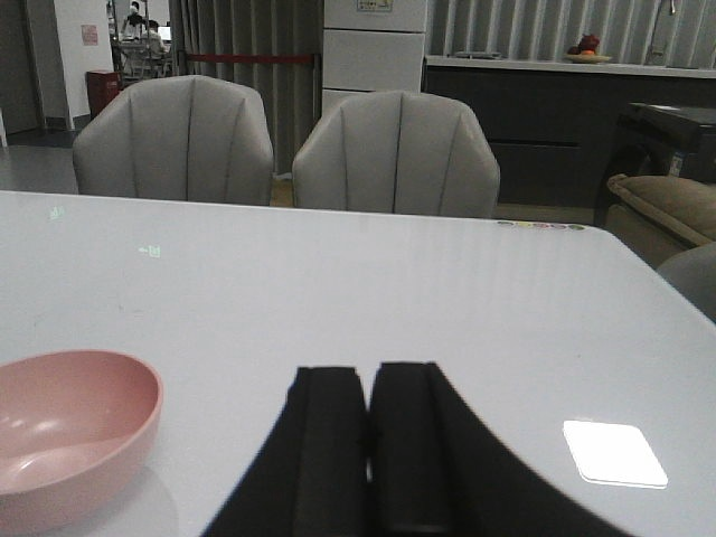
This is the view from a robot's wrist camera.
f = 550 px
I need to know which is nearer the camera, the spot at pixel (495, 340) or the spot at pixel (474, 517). the spot at pixel (474, 517)
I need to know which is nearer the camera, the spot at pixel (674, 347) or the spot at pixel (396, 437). the spot at pixel (396, 437)
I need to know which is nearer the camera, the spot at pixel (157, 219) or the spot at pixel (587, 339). the spot at pixel (587, 339)
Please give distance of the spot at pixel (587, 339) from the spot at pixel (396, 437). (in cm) 51.7 centimeters
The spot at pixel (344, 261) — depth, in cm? 71.8 centimeters
